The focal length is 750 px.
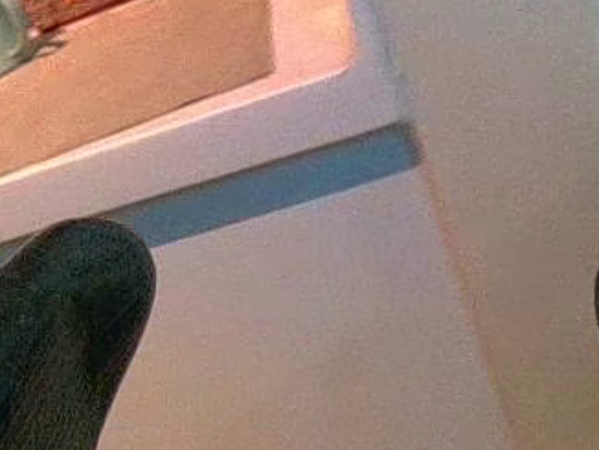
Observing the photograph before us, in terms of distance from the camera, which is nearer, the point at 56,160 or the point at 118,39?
the point at 56,160

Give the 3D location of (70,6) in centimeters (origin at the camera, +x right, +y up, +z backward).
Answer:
(-22.0, 21.1, -72.1)

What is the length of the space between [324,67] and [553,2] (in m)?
0.108

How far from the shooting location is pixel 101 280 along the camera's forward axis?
89mm

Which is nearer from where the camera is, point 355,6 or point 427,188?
point 355,6

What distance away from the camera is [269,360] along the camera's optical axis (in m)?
0.484

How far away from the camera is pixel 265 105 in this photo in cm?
36.8

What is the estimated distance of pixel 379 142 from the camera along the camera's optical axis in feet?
1.249

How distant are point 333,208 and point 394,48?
10.1cm

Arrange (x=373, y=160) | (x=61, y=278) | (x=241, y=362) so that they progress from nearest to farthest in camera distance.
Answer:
(x=61, y=278) → (x=373, y=160) → (x=241, y=362)

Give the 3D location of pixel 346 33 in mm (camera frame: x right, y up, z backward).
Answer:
(23, 92, -360)

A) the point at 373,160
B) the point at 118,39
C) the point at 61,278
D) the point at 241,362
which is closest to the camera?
the point at 61,278

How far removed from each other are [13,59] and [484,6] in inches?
17.90

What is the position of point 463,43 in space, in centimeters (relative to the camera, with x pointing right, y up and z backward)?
(7.5, 8.3, -33.7)

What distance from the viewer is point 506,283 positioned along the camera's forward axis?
423 millimetres

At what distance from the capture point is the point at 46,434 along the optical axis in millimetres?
74

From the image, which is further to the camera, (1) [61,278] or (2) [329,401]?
(2) [329,401]

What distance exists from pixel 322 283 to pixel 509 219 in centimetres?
11.4

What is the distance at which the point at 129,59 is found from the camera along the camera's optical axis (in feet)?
1.709

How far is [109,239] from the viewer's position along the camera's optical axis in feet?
0.310

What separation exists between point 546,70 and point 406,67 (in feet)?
0.211

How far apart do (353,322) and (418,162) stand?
121 millimetres

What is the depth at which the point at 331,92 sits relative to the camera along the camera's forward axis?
0.360 m
